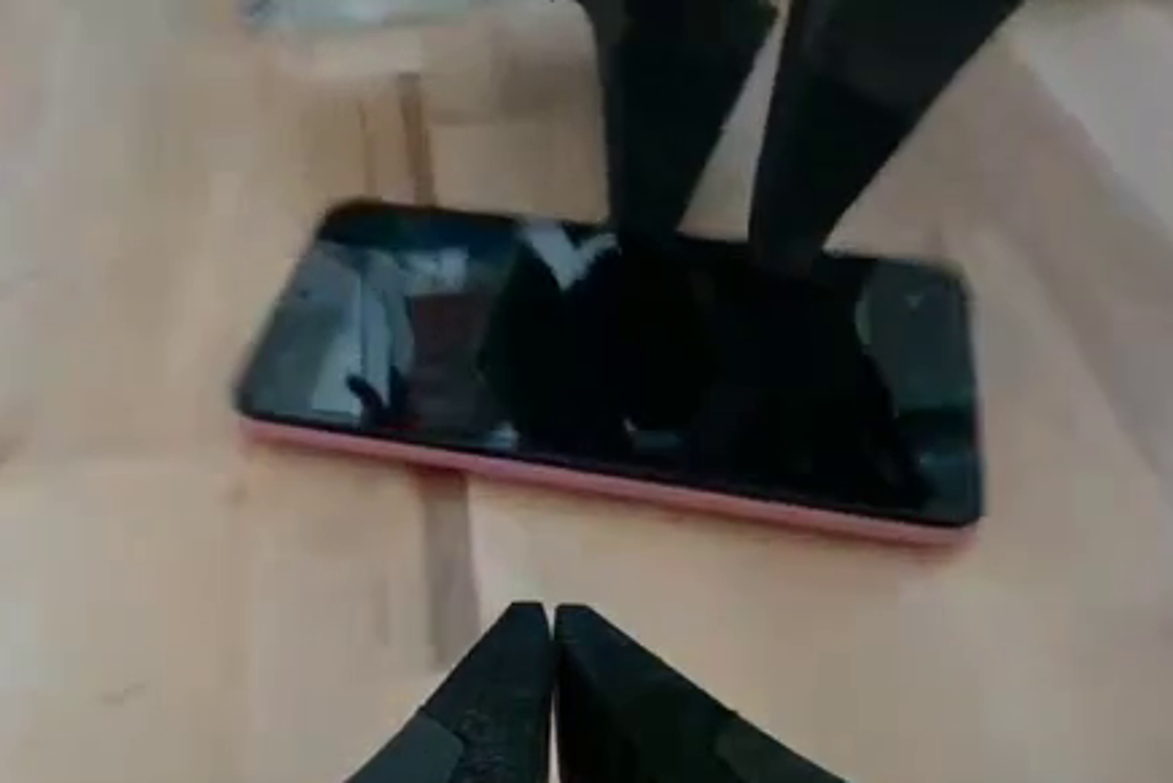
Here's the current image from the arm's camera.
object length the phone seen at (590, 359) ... 16 centimetres.
